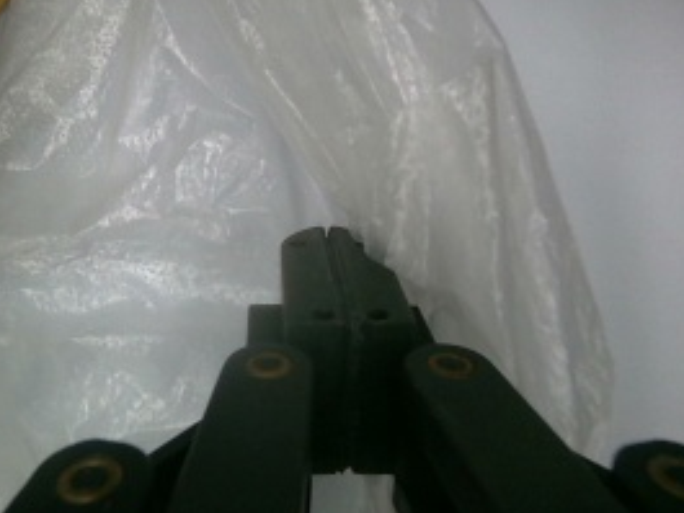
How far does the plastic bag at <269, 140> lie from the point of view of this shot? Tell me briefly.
About 113 millimeters.
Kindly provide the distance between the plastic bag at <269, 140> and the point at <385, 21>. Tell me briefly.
roughly 32 millimeters
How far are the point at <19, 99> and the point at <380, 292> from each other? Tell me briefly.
Somewhere around 77 millimeters.
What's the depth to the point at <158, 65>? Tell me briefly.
Estimated at 113 millimeters.
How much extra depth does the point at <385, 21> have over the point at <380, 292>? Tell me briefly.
21 millimeters more distance.
